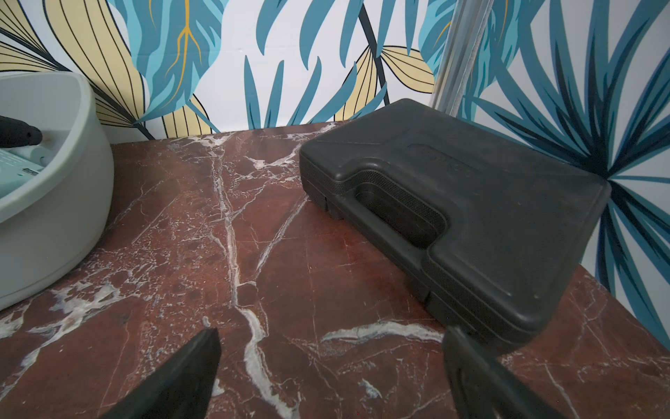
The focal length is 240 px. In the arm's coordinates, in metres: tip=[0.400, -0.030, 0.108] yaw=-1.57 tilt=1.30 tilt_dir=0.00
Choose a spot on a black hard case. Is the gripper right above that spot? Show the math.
Black hard case: pixel (478, 213)
Spot straight below the gripper: (330, 397)
Gap right in the picture ~ 0.112 m
Gap up in the picture ~ 0.094 m
Picture right, in the arm's axes = (cos(yaw), sin(yaw)) = (cos(-1.57), sin(-1.57)) = (0.001, -1.000)
Picture up, in the arm's axes = (-sin(yaw), cos(yaw)) = (1.000, 0.001)
Move = gap right * picture right + gap up * picture up = 0.112 * (0.001, -1.000) + 0.094 * (1.000, 0.001) = (0.094, -0.112) m
Goal = tip + move = (0.400, -0.030) + (0.094, -0.112) = (0.494, -0.142) m
Length of the move = sqrt(0.094**2 + (-0.112)**2) = 0.146 m
Lined up (within 0.02 m)? 0.146 >= 0.02, so no
